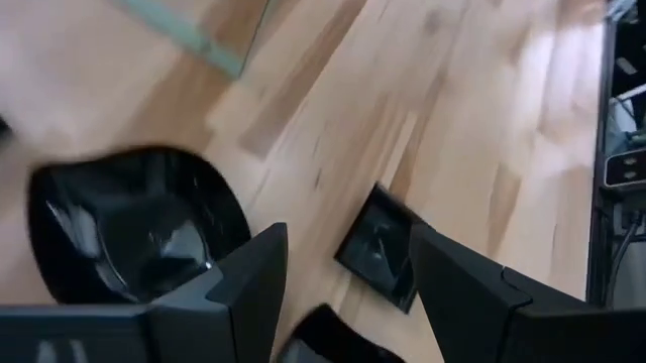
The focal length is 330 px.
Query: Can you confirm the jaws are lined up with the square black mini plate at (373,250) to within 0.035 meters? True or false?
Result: false
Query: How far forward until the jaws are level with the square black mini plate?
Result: about 0.084 meters
